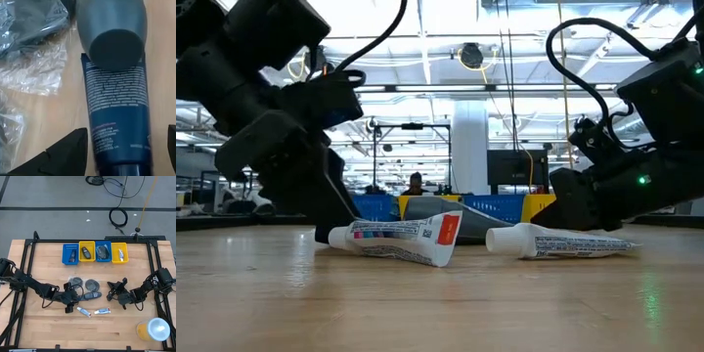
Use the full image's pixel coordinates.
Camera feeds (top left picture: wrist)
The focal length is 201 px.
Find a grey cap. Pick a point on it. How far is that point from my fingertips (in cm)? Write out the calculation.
Where the fingertips would meet: pixel (126, 132), depth ≈ 11.0 cm
Grey cap: pixel (112, 21), depth ≈ 9.9 cm
Ahead = object depth − fingertip depth = 9.9 − 11.0 = -1.1 cm
Right of the fingertips ≈ -0.8 cm
Down from the fingertips ≈ -5.7 cm
Straight-line distance = √(ahead² + right² + down²) = √((-1.1)² + (-0.8)² + (-5.7)²) = 5.9 cm
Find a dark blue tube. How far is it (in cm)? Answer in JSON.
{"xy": [115, 107], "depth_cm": 10.4}
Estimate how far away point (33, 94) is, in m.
0.132
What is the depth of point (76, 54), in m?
0.143
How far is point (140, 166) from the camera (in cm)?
9.5
